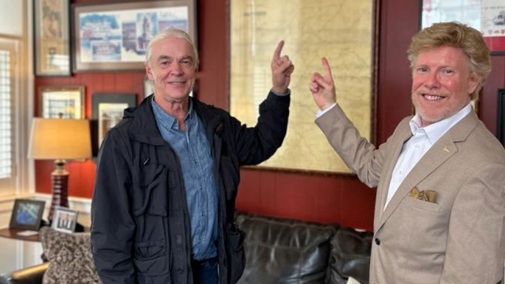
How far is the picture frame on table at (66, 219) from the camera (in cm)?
346.9
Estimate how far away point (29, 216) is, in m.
3.676
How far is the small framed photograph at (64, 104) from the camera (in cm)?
397.7
